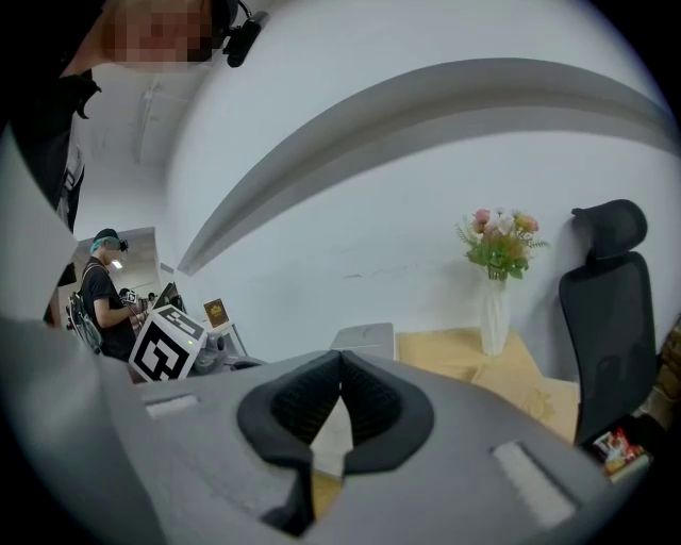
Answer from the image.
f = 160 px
Please report the distance between the lens and the surface at (262, 256).
(a) 25.6 centimeters
(b) 82.3 centimeters
(c) 45.9 centimeters
b
How far off is the surface at (288, 403) from whoever took this picture?
(a) 6.0 centimeters
(b) 1.3 centimeters
(c) 3.6 centimeters
(d) 2.2 centimeters
a
how far is the surface at (246, 353) from the surface at (262, 256) in real life
(a) 105.7 centimeters
(b) 155.8 centimeters
a
Need depth of the surface at (432, 160) from the camera.
(a) 27.1 centimeters
(b) 39.5 centimeters
(c) 57.6 centimeters
b
distance from camera to the surface at (389, 312)?
(a) 11.5 centimeters
(b) 19.6 centimeters
(c) 56.5 centimeters
(d) 33.2 centimeters
c
How much farther into the scene does the surface at (246, 353) lie than the surface at (447, 208)?
(a) 173.5 centimeters
(b) 84.8 centimeters
b
Looking at this photo, what's the depth of the surface at (288, 347)?
(a) 89.9 centimeters
(b) 23.6 centimeters
(c) 46.0 centimeters
a
